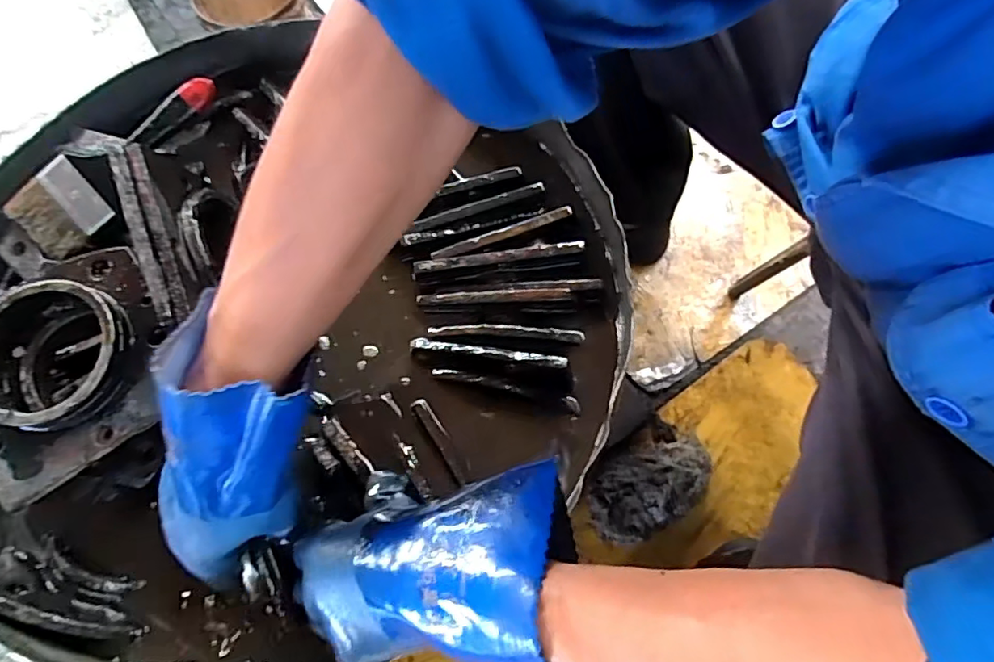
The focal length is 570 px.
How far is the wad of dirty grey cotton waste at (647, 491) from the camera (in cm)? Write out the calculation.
Opposite edges: (591, 526), (702, 445)
True size ≈ 18.5 cm
Apparent size = √((702 − 591)² + (526 − 445)²) = 137 px
Depth = focal length × true size / apparent size = 570 × 18.5 / 137 = 77.0 cm
